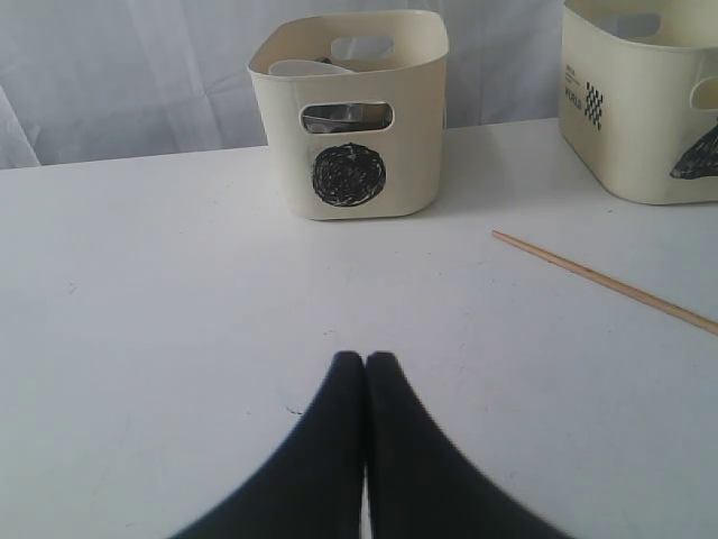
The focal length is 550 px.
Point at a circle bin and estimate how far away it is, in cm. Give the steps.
Position in the image: (375, 167)
Edge pixels: (263, 121), (443, 110)
Size in the image = √((443 - 263)² + (121 - 110)²) = 180 px
Physical size ≈ 15.7 cm
Depth = focal length × physical size / size in the image = 550 × 15.7 / 180 = 48.0 cm
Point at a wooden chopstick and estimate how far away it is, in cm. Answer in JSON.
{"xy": [654, 302], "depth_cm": 38.9}
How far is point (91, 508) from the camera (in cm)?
29.1
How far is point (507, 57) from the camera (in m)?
0.73
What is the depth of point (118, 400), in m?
0.36
